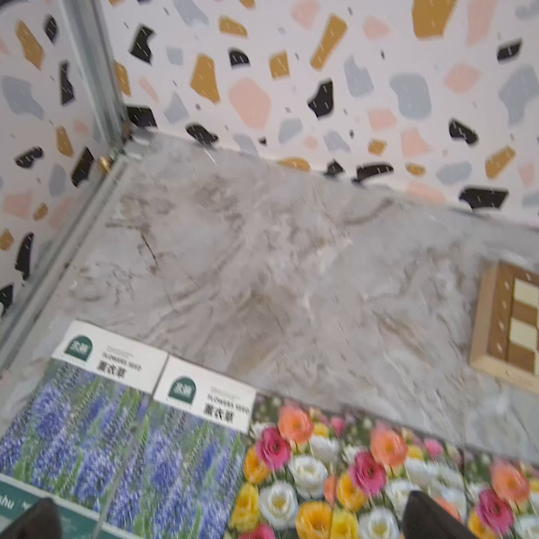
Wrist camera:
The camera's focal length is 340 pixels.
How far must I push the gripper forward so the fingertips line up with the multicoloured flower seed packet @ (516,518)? 0.129 meters
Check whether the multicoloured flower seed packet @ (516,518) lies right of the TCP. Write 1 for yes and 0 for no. 1
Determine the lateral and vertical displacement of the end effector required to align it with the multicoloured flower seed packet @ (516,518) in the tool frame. 0.245 meters to the right and 0.191 meters down
